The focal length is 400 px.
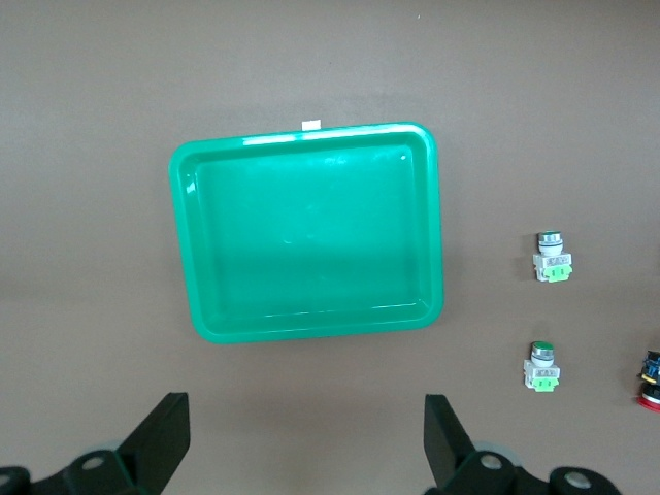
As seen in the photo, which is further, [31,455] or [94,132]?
[31,455]

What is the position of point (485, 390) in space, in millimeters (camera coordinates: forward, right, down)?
(577, 220, 201)

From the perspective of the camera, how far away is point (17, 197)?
533mm

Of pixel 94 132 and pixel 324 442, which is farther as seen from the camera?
pixel 324 442

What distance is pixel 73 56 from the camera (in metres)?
0.50

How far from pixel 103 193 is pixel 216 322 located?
0.751 ft

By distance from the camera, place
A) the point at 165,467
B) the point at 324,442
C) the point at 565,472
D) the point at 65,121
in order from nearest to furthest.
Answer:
the point at 565,472 < the point at 165,467 < the point at 65,121 < the point at 324,442

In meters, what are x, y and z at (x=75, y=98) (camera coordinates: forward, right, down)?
(0.510, -0.332, -0.198)

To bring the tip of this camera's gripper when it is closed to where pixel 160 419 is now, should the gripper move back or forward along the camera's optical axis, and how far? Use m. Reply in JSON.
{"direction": "back", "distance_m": 0.037}

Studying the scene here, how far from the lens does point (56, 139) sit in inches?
20.45

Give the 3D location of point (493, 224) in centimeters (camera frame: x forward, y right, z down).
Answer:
(53.4, 21.5, -3.7)

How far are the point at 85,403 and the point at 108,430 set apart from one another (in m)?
0.05

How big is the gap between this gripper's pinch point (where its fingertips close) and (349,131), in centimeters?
38.7

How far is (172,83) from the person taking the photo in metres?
0.51

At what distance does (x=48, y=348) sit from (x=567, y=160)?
763mm

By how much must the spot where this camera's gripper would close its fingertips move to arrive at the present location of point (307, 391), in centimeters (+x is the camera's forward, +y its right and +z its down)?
(41.4, -2.6, 14.0)

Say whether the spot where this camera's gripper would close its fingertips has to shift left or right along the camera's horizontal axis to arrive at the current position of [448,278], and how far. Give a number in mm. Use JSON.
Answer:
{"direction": "right", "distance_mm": 168}

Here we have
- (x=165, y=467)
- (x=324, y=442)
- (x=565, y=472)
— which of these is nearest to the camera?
(x=565, y=472)

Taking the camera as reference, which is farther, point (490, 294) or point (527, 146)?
point (490, 294)

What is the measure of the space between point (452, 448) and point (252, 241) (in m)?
0.45

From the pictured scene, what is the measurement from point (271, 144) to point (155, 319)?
29.5cm

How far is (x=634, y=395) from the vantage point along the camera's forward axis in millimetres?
576

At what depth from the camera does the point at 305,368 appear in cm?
57.2

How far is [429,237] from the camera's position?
510 millimetres

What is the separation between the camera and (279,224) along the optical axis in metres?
0.54

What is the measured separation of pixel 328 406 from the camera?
582 mm

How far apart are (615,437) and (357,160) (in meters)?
0.56
